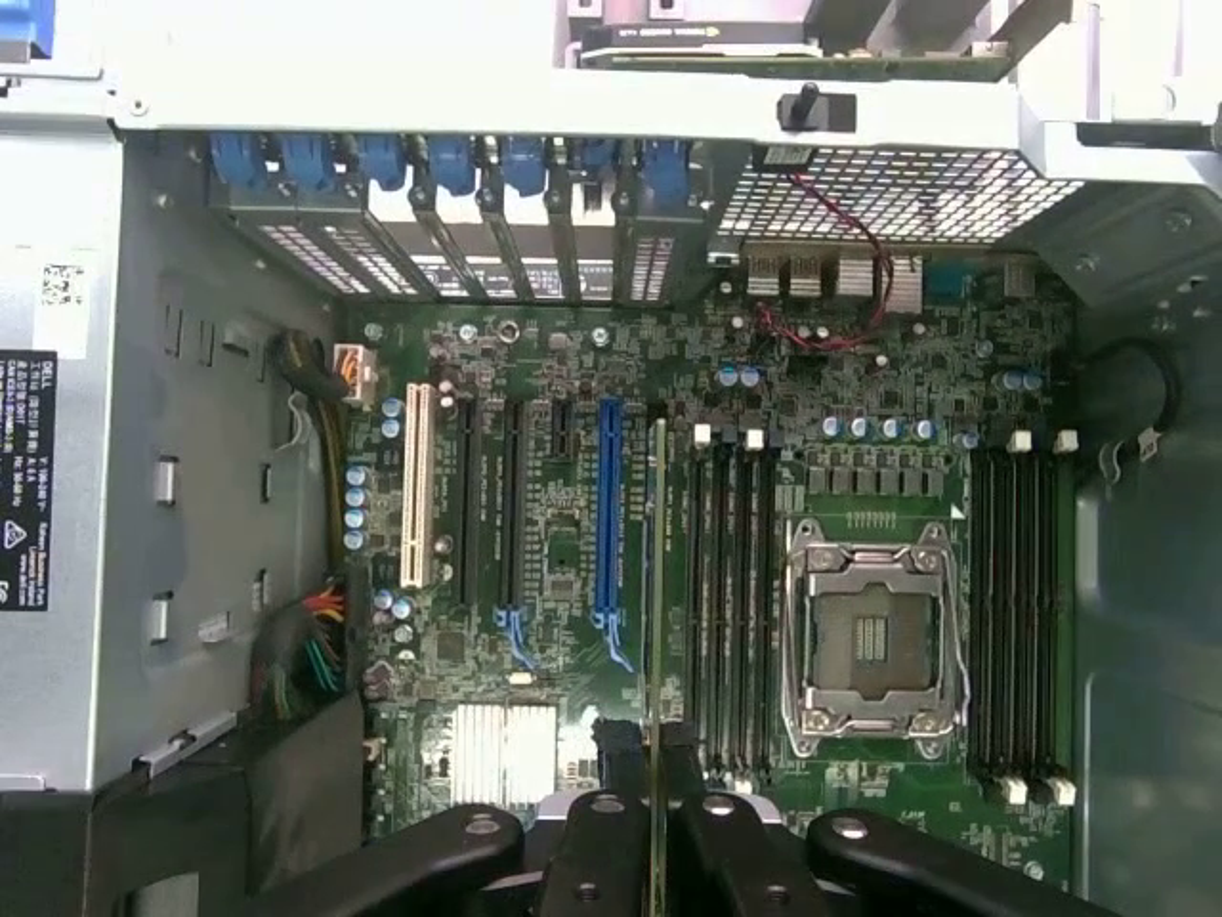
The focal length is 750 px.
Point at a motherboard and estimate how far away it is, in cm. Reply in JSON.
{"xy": [690, 514], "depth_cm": 32.7}
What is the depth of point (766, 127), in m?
0.183
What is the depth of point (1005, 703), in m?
0.324
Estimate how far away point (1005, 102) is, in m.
0.183
